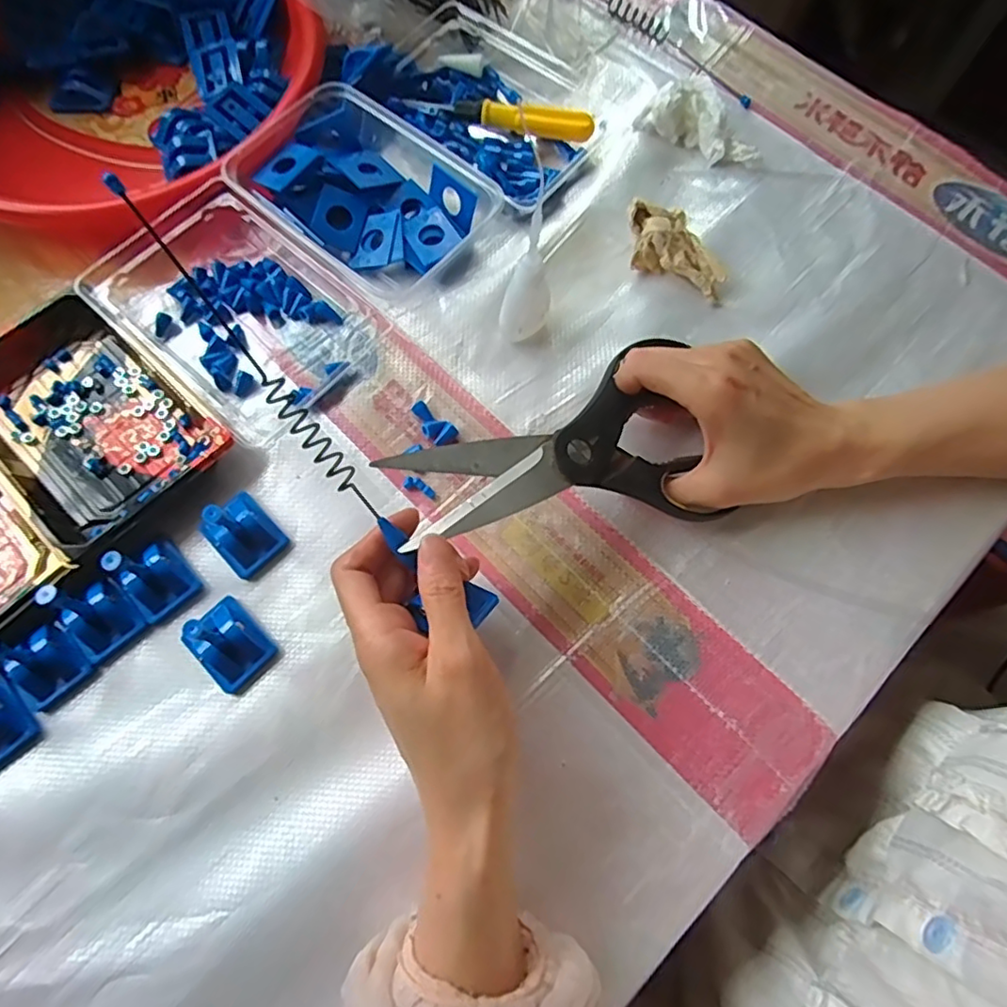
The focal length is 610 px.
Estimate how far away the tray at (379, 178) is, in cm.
41.1
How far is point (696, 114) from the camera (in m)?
0.426
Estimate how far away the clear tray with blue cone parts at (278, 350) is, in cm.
38.9
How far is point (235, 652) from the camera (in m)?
0.299
